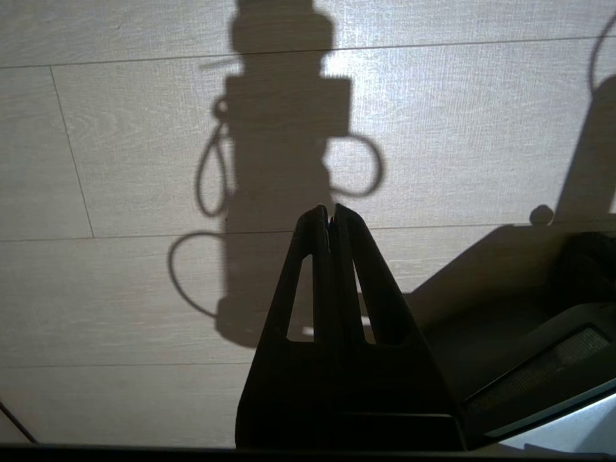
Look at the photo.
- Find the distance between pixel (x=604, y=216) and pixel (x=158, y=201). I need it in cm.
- 51 cm
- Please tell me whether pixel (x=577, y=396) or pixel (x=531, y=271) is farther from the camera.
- pixel (x=531, y=271)
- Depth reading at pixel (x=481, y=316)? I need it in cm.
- 50 cm
